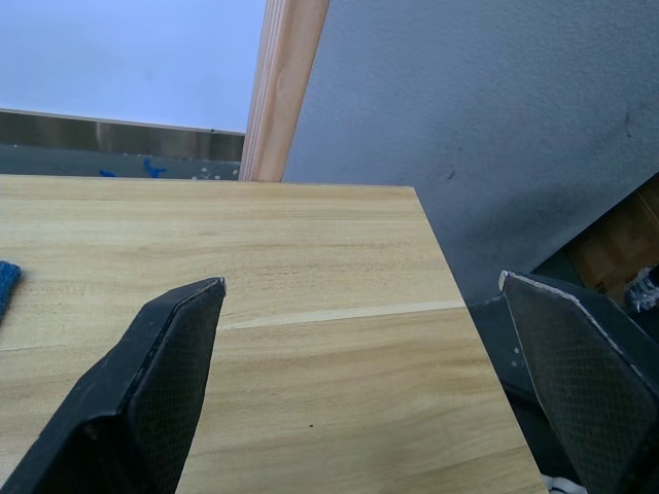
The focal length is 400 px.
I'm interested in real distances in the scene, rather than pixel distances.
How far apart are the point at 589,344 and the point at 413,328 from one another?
139mm

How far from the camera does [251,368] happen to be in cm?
17.3

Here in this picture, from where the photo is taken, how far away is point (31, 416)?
0.146 meters

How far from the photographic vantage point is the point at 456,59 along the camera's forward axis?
522 millimetres

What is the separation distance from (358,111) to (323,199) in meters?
0.426

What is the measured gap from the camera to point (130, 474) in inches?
2.45

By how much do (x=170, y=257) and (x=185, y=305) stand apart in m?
0.126

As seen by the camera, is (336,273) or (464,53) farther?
(464,53)

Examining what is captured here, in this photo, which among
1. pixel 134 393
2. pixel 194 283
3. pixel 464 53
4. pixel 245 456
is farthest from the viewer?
pixel 464 53

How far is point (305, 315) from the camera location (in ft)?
0.643

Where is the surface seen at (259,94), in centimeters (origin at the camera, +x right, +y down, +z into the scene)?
(-3.7, -8.0, 21.6)

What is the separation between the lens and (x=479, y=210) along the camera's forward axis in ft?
2.476

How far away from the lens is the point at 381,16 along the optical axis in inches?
20.18

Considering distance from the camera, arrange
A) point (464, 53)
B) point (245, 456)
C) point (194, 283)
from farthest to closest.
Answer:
point (464, 53)
point (245, 456)
point (194, 283)

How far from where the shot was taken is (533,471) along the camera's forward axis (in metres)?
0.176

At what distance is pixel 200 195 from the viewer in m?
0.225

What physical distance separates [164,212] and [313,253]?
0.270ft

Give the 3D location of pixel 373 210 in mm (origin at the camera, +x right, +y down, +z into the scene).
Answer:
(28, -21, 255)

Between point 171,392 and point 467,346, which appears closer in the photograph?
point 171,392

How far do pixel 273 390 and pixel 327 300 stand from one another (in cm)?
5.4

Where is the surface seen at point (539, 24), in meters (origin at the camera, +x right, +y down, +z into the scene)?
(0.253, -0.263, 0.476)

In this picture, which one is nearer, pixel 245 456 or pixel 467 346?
pixel 245 456

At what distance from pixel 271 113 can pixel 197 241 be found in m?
0.081
